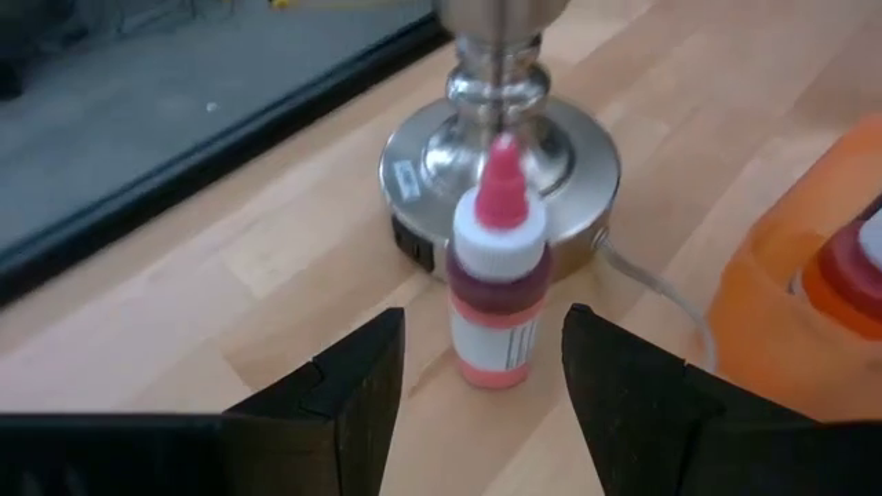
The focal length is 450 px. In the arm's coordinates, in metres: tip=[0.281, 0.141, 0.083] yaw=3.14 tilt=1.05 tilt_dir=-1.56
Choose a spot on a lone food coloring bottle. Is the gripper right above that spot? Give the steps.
Lone food coloring bottle: at (496, 283)
Going straight down, the gripper lands at: (476, 446)
Error right in the picture ≈ 0.005 m
Error up in the picture ≈ 0.026 m
Picture right, in the arm's axes = (cos(yaw), sin(yaw)) = (cos(3.14), sin(3.14)) = (-1.000, 0.002)
Picture up, in the arm's axes = (-sin(yaw), cos(yaw)) = (-0.002, -1.000)
Move = error right × picture right + error up × picture up = 0.005 × (-1.000, 0.002) + 0.026 × (-0.002, -1.000) = (-0.005, -0.026) m
Goal = tip + move = (0.281, 0.141) + (-0.005, -0.026) = (0.276, 0.115) m
Distance to move = √((-0.005)² + (-0.026)²) = 0.026 m
Lined up (within 0.02 m)? 0.026 ≥ 0.02, so no
